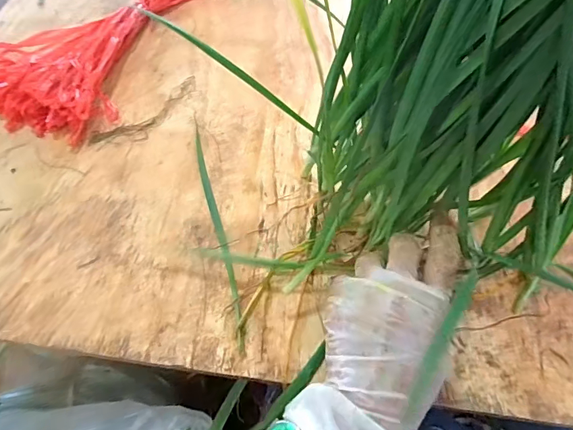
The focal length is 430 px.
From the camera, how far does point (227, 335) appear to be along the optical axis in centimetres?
32.1

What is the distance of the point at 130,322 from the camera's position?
1.056 ft

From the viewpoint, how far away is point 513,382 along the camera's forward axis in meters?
0.32

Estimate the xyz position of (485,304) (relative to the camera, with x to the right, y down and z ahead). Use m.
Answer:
(0.155, 0.070, 0.352)

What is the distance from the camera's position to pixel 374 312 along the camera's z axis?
0.879 ft

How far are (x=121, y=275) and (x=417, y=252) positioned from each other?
225 mm

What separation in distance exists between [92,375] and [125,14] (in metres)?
0.48

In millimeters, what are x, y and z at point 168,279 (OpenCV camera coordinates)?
(-95, 51, 340)

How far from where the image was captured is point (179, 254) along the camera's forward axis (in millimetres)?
351

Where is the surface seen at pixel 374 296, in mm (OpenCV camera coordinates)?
(54, 50, 274)

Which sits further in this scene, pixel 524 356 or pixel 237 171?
pixel 237 171

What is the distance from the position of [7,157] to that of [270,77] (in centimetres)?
27.6

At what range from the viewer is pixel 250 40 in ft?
1.63

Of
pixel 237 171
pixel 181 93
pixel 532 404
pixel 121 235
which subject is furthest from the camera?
pixel 181 93

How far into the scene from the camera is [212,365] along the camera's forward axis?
30.9 centimetres

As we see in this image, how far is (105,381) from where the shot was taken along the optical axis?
59.0 centimetres

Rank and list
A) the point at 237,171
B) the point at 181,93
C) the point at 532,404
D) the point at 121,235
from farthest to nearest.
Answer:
the point at 181,93, the point at 237,171, the point at 121,235, the point at 532,404

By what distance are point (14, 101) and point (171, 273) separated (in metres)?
0.23

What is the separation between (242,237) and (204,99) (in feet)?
0.55

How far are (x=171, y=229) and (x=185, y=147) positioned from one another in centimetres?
9.0

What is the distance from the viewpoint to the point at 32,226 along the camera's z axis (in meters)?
0.36

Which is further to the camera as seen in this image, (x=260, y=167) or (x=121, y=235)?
(x=260, y=167)

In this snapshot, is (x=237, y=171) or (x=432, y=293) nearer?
(x=432, y=293)
